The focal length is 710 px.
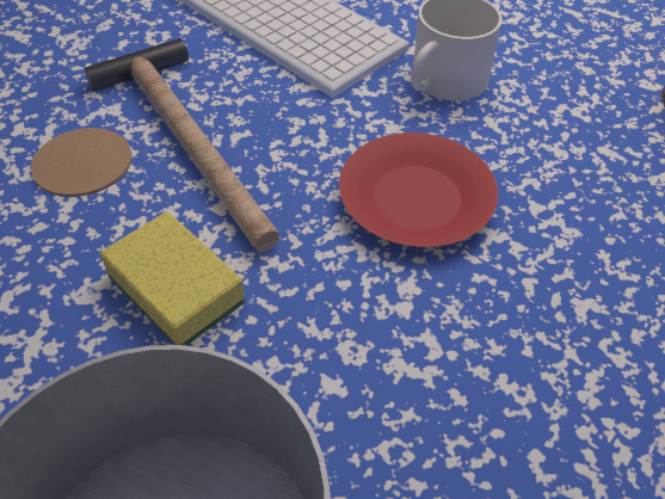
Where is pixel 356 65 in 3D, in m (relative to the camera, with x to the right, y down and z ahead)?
(0.027, -0.208, 0.786)

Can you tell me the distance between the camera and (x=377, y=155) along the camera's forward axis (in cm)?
69.8

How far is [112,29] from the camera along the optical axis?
2.803 ft

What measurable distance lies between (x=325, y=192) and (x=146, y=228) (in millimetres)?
172

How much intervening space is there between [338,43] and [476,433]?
1.585 feet

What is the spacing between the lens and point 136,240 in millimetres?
601

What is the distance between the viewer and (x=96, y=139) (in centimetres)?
72.4

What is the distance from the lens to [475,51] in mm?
727

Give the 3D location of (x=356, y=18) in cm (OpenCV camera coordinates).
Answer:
(2.9, -28.1, 84.6)

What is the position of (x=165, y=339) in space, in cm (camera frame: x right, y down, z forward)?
(-13.4, 7.2, 57.9)

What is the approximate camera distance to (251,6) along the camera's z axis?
859 millimetres

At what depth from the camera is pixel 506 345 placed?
575 mm

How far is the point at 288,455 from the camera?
47.7 cm

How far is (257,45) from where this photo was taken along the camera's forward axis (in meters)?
0.822
